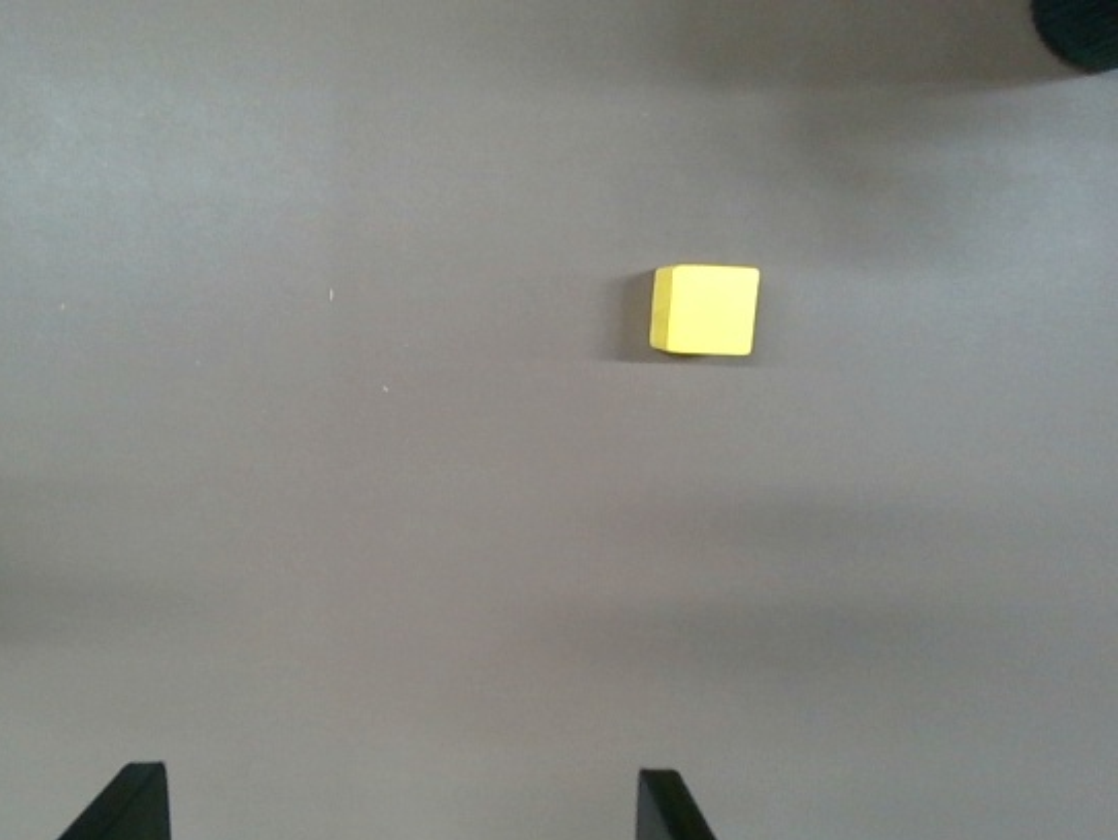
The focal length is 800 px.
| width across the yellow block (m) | 0.06 |
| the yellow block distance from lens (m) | 0.46 |
